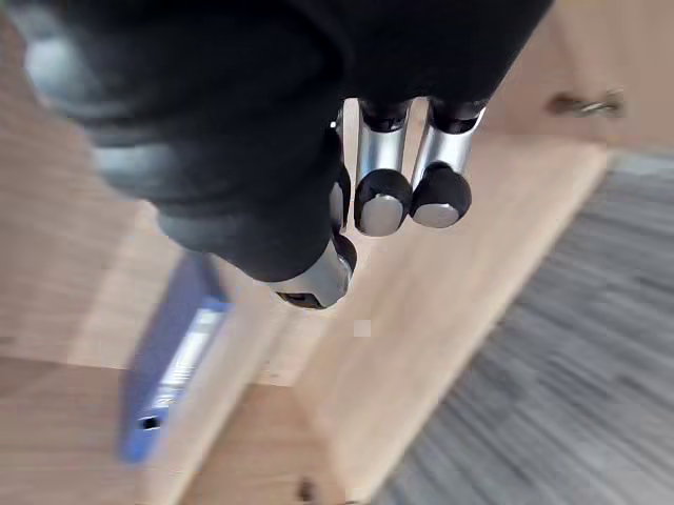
I'm wondering how far the point at [605, 270] is from the point at [573, 255]. Use inches. Format: JSON
Answer:
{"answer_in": 2.2}
I'm wondering how far the point at [638, 200] is from the point at [317, 165]. Use inches. Format: JSON
Answer:
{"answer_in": 27.6}
I'm wondering how far the point at [137, 240] is from the point at [290, 183]. Use inches. Format: JSON
Answer:
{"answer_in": 23.4}
